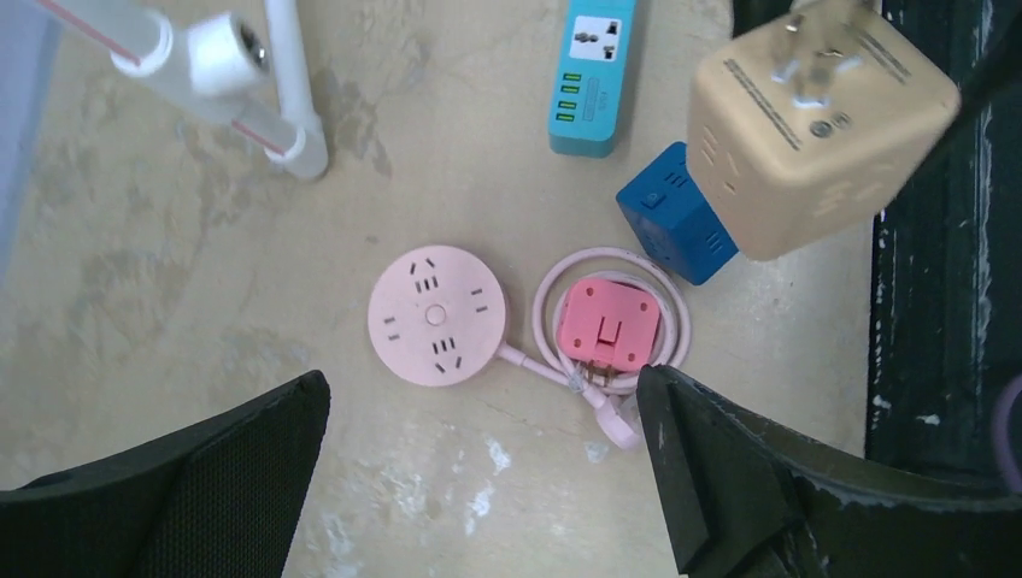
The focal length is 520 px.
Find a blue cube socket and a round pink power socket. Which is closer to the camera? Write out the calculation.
Blue cube socket: at (686, 241), depth ≈ 31.1 cm
Round pink power socket: at (438, 306), depth ≈ 36.6 cm
Compare the depths: 31.1 < 36.6
Closer to the camera: blue cube socket
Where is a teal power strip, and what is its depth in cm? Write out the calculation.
Position in the image: (598, 27)
Edge pixels: (556, 70), (623, 81)
Apparent span = sqrt((623 - 556)^2 + (81 - 70)^2) = 68 px
Actual span ≈ 4.9 cm
Depth = focal length * actual span / apparent span = 520 * 4.9 / 68 = 37.5 cm
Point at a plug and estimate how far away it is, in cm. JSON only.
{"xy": [824, 107], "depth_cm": 14.3}
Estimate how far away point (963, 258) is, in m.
0.350
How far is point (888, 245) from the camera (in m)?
0.361
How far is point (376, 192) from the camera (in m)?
0.414
